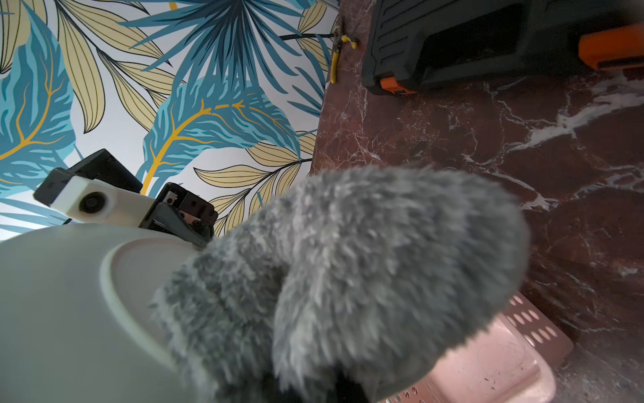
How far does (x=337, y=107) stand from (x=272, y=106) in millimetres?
221

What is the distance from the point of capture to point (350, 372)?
0.063m

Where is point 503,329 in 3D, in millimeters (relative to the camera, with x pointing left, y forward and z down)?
(-208, 250, 136)

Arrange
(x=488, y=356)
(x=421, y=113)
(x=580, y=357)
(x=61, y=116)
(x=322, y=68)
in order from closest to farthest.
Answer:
1. (x=580, y=357)
2. (x=488, y=356)
3. (x=421, y=113)
4. (x=61, y=116)
5. (x=322, y=68)

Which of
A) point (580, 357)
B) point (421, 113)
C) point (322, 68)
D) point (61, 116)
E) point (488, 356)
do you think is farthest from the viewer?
point (322, 68)

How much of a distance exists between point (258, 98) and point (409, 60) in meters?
0.499

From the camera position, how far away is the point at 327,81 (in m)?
0.674

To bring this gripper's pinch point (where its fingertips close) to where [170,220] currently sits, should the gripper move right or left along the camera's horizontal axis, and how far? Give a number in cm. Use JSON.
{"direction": "left", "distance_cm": 15.7}

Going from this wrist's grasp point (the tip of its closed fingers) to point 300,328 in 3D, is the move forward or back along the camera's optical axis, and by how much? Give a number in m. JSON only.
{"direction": "back", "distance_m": 0.027}

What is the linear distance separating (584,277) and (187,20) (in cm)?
82.5

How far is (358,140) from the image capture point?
519 millimetres

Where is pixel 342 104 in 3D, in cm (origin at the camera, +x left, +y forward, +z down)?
(-6.8, 59.3, -22.8)

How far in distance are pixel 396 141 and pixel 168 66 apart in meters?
0.586

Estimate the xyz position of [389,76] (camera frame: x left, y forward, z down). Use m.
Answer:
(-0.111, 0.346, -0.173)

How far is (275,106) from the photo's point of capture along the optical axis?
0.712 meters

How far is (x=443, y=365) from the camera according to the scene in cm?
30.6

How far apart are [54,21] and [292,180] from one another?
2.102 ft

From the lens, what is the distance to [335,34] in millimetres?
644

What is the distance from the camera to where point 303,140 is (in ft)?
2.570

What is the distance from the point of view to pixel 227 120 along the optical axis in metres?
0.666

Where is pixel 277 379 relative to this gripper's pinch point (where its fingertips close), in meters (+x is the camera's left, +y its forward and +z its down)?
(0.013, -0.027, 0.001)

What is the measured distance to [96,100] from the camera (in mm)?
534

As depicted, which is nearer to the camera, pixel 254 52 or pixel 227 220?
pixel 254 52

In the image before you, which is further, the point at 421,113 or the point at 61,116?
the point at 61,116

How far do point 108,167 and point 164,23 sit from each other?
1.540 feet

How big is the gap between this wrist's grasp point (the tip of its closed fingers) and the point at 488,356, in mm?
286

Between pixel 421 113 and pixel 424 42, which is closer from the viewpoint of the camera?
pixel 424 42
